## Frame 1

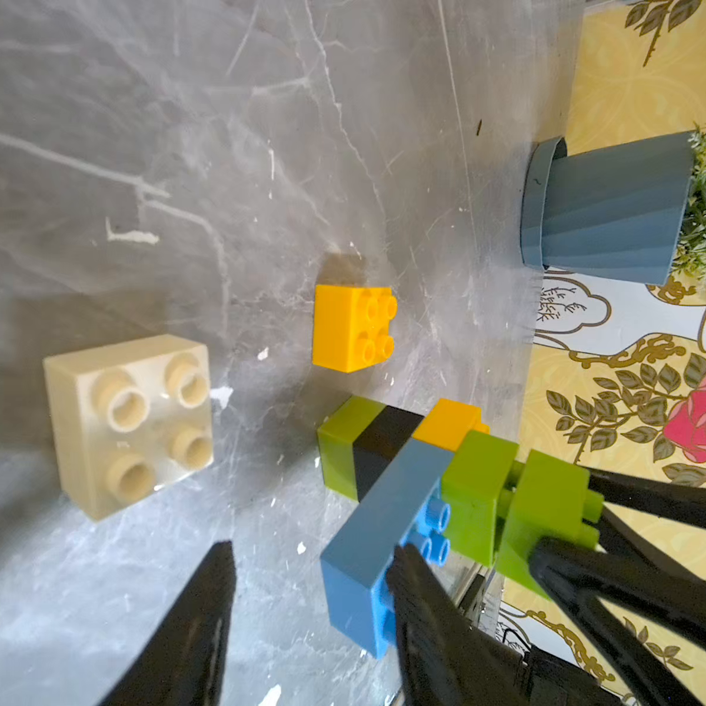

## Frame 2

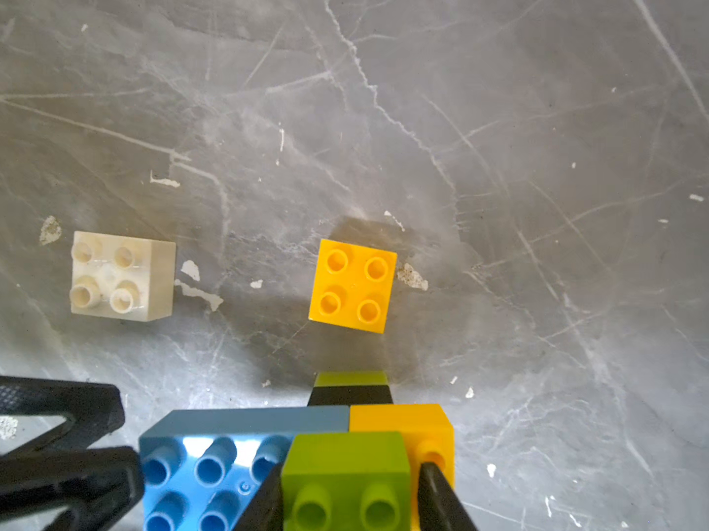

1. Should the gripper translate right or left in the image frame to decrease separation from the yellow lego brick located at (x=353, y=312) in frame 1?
Right.
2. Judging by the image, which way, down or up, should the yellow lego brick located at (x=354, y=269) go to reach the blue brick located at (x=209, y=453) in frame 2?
Down.
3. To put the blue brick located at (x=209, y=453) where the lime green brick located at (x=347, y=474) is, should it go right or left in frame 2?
Right.
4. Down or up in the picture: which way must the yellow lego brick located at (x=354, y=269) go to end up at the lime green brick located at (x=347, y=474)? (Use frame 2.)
Down.
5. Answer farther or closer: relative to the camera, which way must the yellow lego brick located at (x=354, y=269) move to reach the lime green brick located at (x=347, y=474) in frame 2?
Closer.
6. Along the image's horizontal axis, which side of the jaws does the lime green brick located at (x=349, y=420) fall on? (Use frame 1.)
Right.
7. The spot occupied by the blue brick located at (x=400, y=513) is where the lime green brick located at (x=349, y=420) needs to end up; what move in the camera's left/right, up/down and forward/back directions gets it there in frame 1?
Right: 1.2 cm, down: 2.1 cm and back: 4.9 cm.
